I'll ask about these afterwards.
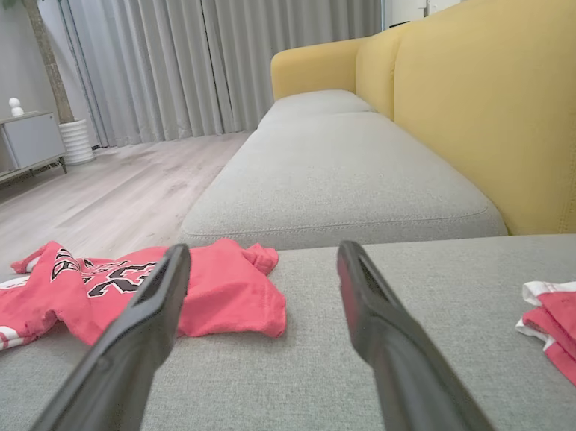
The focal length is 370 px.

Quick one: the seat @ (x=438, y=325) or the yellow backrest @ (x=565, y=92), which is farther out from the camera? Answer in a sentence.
It would be the yellow backrest.
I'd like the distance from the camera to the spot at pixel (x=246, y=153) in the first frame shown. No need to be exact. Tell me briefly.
About 41 inches from the camera.
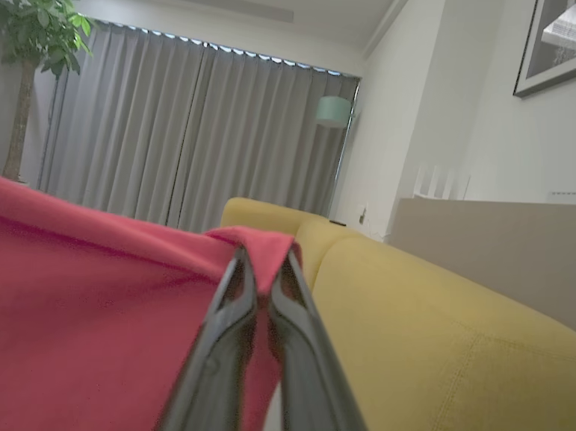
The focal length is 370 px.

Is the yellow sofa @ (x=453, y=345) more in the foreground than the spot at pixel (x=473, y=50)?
yes
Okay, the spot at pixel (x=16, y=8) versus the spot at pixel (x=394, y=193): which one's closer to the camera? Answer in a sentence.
It looks like the spot at pixel (x=394, y=193) is nearer.
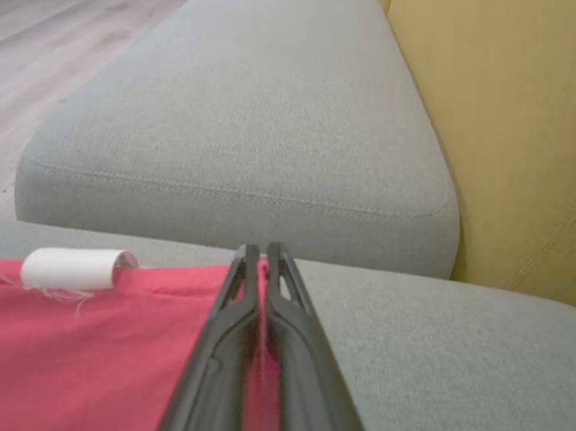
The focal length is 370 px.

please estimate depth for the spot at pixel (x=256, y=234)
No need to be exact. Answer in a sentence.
It's roughly 16 inches from the lens.
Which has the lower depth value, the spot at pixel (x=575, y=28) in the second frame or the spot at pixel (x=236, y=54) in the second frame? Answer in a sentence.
Pretty sure it's the spot at pixel (x=575, y=28) in the second frame.
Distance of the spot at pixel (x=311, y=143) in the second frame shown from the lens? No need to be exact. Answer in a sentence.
It's about 145 inches away.
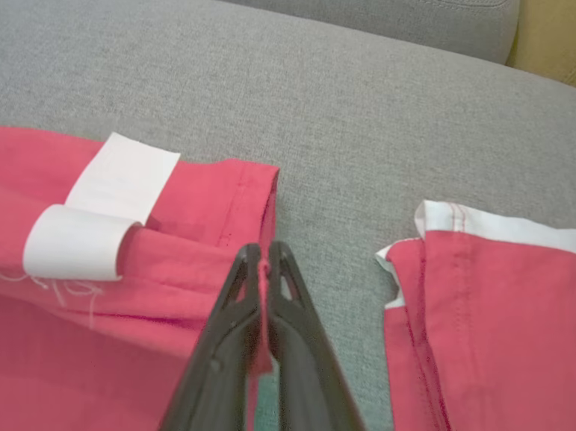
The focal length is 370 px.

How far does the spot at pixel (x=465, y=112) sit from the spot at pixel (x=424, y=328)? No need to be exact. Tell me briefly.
Roughly 6 inches in a straight line.
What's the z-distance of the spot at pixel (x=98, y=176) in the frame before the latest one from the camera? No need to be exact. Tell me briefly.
Looks like 16 inches.
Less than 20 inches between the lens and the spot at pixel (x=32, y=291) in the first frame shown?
yes
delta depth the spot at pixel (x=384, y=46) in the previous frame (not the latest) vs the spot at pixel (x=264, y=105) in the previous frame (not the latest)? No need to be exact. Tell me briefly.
Close to 11 inches.
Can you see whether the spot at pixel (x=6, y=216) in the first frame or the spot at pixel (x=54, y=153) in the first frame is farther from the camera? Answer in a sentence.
The spot at pixel (x=54, y=153) in the first frame is the farther one.
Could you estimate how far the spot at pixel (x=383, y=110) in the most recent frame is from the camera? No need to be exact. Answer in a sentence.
I'd say 9 inches.
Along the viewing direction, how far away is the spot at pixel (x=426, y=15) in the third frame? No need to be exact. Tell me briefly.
Roughly 31 inches from the viewpoint.
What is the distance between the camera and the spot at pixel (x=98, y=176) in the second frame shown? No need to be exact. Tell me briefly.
Estimated at 141 inches.
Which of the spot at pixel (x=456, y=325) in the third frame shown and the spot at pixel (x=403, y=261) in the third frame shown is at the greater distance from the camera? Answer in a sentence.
I think the spot at pixel (x=403, y=261) in the third frame shown.
